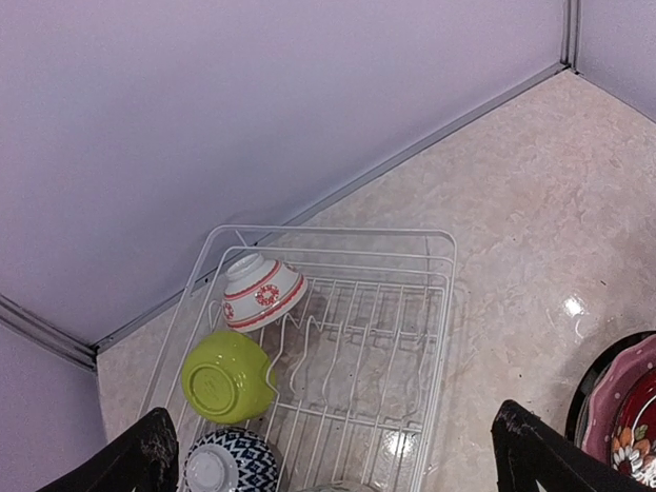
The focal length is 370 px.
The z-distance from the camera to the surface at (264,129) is 0.485 m.
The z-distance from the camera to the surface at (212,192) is 0.512 m.
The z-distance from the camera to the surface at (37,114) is 0.313 m.
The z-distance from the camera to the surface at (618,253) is 0.393 m.
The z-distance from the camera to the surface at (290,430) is 0.409 m.
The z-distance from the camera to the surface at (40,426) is 0.388 m.
